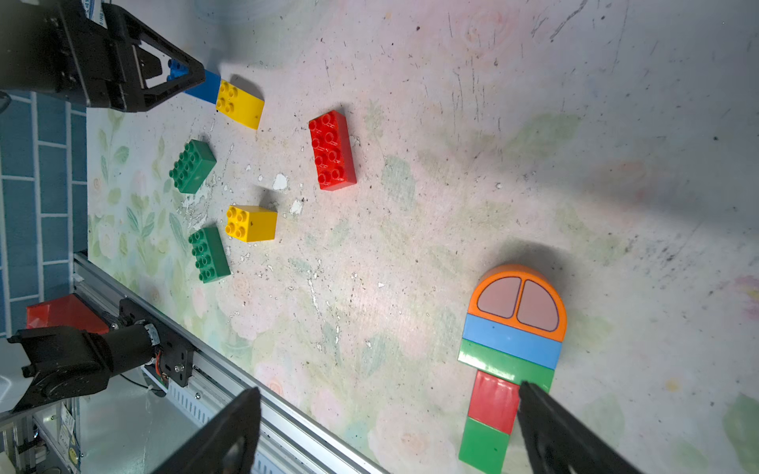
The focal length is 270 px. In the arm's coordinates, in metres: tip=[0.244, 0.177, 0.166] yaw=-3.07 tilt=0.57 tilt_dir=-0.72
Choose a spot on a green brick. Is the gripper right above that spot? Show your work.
Green brick: pixel (504, 366)
Going straight down, the gripper lands at: (457, 294)
Error right in the picture: about 0.039 m
Error up in the picture: about -0.038 m
Picture right, in the arm's axes = (cos(yaw), sin(yaw)) = (cos(-3.07), sin(-3.07)) = (-0.997, -0.072)
Picture up, in the arm's axes = (-sin(yaw), cos(yaw)) = (0.072, -0.997)
Move = error right * picture right + error up * picture up = 0.039 * (-0.997, -0.072) + (-0.038) * (0.072, -0.997) = (-0.042, 0.035) m
Goal = tip + move = (0.244, 0.177) + (-0.042, 0.035) = (0.202, 0.212) m
Length of the move = sqrt((-0.042)^2 + 0.035^2) = 0.055 m
Lined up (within 0.02 m)? 0.055 >= 0.02, so no
